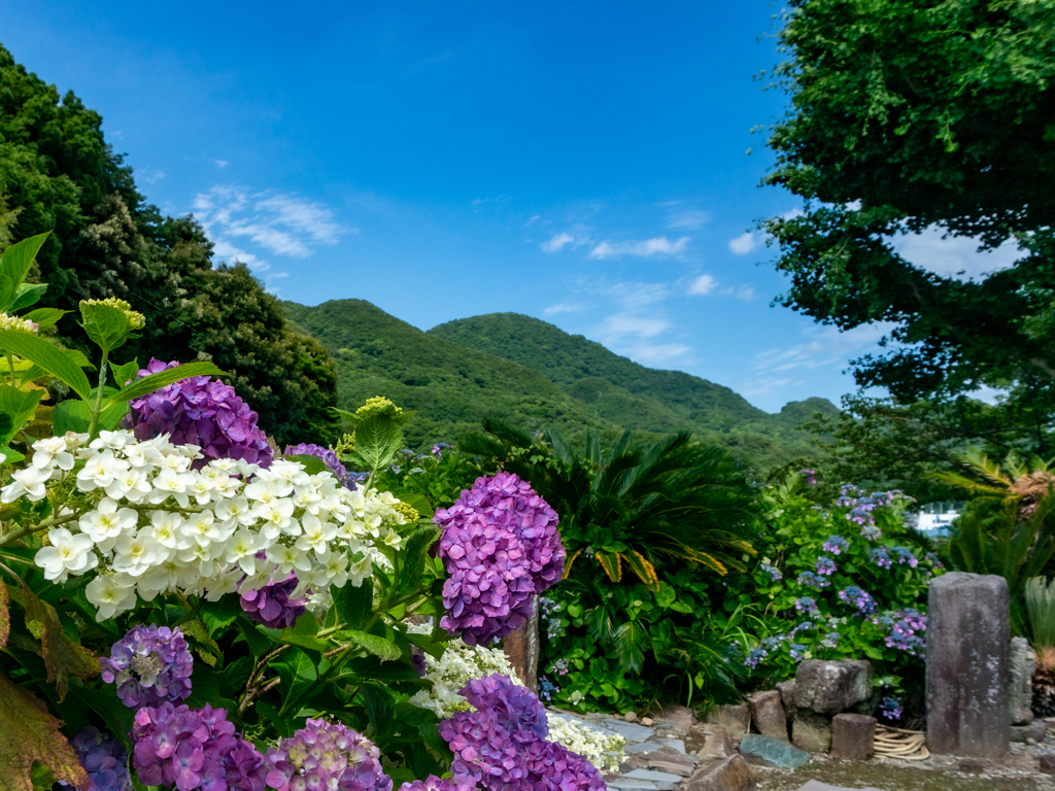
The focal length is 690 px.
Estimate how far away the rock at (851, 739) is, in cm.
405.9
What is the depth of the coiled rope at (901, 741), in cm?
426.2
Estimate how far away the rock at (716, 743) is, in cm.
386.3
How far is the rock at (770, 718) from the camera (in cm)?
422.7
